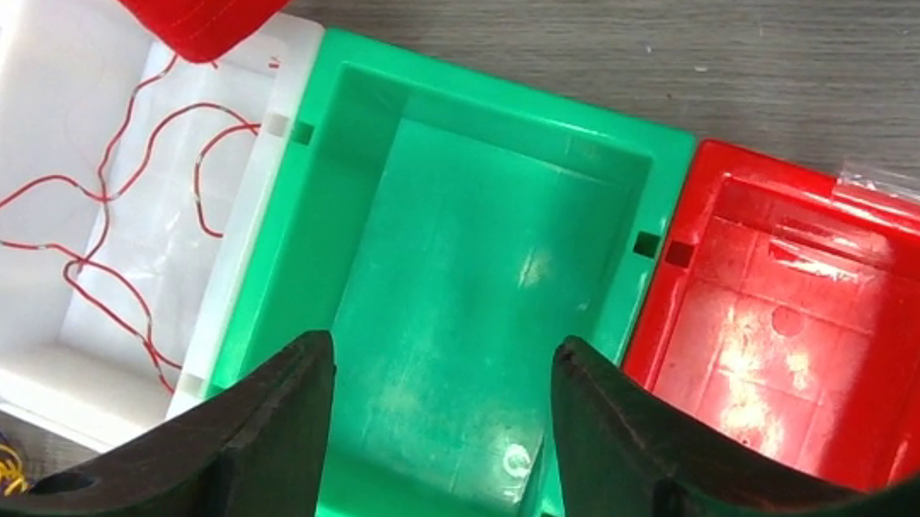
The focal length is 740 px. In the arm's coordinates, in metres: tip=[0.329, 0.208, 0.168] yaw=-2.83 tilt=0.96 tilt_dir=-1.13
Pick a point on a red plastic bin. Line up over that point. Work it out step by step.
Red plastic bin: pixel (873, 334)
Where the gripper would land: (511, 333)
Offset right in the image ≈ 0.136 m
Offset up in the image ≈ 0.000 m
Image right, in the arm's axes = (cos(yaw), sin(yaw)) = (cos(-2.83), sin(-2.83)) = (-0.952, -0.307)
Image up, in the arm's axes = (-sin(yaw), cos(yaw)) = (0.307, -0.952)
Move = offset right · image right + offset up · image up = 0.136 · (-0.952, -0.307) + 0.000 · (0.307, -0.952) = (-0.129, -0.042) m
New position = tip + move = (0.329, 0.208) + (-0.129, -0.042) = (0.200, 0.166) m
Distance to move = √((-0.129)² + (-0.042)²) = 0.136 m
Lined up before moving (within 0.02 m)? 0.136 ≥ 0.02, so no
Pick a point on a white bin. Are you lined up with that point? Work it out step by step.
White bin: pixel (38, 354)
Where the gripper would land: (511, 333)
Offset right in the image ≈ -0.203 m
Offset up in the image ≈ -0.009 m
Image right, in the arm's axes = (cos(yaw), sin(yaw)) = (cos(-2.83), sin(-2.83)) = (-0.952, -0.307)
Image up, in the arm's axes = (-sin(yaw), cos(yaw)) = (0.307, -0.952)
Move = offset right · image right + offset up · image up = -0.203 · (-0.952, -0.307) + (-0.009) · (0.307, -0.952) = (0.190, 0.071) m
New position = tip + move = (0.329, 0.208) + (0.190, 0.071) = (0.519, 0.279) m
Distance to move = √(0.190² + 0.071²) = 0.203 m
Lined up (within 0.02 m)? 0.203 ≥ 0.02, so no
